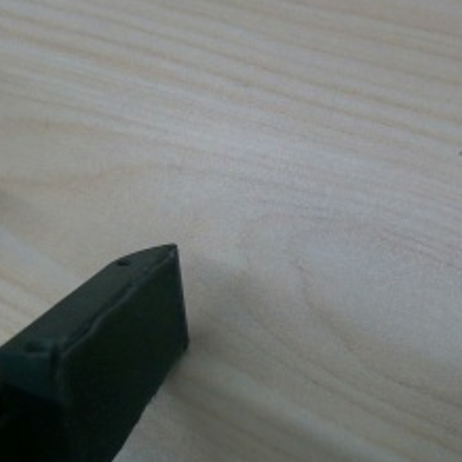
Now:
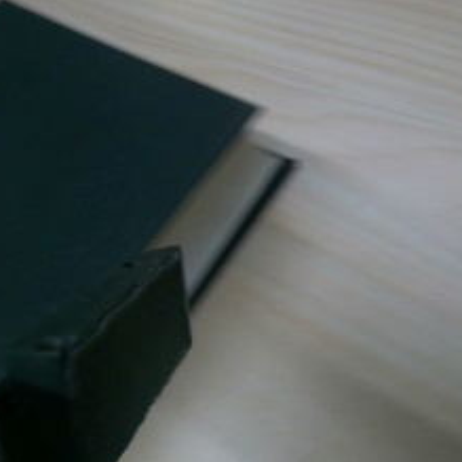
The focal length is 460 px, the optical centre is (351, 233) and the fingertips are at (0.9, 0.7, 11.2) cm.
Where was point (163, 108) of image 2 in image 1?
out of view
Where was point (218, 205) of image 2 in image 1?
out of view
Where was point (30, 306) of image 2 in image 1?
out of view
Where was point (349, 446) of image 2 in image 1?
out of view
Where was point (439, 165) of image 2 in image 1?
[156, 189]
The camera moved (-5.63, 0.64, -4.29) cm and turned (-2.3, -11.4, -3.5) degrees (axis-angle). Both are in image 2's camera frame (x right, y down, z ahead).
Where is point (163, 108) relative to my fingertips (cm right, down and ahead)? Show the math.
Same point in image 1: out of view, so can't triangulate
Depth ≈ 14.6 cm
Right of the camera = (x - centre x) * depth / focal length = (163 - 351) * 14.6 / 460 = -6.0 cm
Down from the camera = (y - centre y) * depth / focal length = (108 - 233) * 14.6 / 460 = -4.0 cm
Offset = (right, down, depth) - fingertips = (-6.0, -4.0, 14.6) - (0.9, 0.7, 11.2) = (-6.9, -4.7, 3.4) cm
Between the fingers? no
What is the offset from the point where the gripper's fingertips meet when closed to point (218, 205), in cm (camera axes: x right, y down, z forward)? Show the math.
Same point in image 1: out of view, so can't triangulate
Depth ≈ 15.9 cm
Right of the camera = (x - centre x) * depth / focal length = (218 - 351) * 15.9 / 460 = -4.6 cm
Down from the camera = (y - centre y) * depth / focal length = (205 - 233) * 15.9 / 460 = -1.0 cm
Offset = (right, down, depth) - fingertips = (-4.6, -1.0, 15.9) - (0.9, 0.7, 11.2) = (-5.5, -1.7, 4.7) cm
Between the fingers? no
